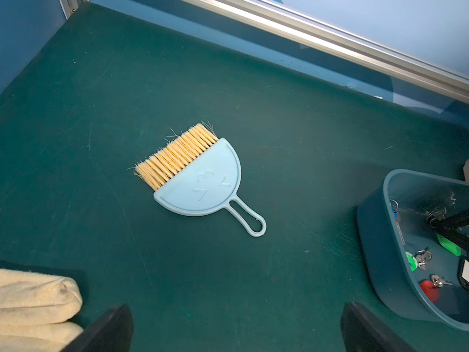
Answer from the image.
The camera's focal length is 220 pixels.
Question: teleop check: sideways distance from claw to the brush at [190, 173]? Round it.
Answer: Left: 2 inches.

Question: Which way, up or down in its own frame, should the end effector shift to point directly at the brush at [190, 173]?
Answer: Down.

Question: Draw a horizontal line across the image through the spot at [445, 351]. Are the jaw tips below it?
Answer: No.

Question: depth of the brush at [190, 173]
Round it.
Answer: 10 inches.

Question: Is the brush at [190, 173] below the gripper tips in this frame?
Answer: No.

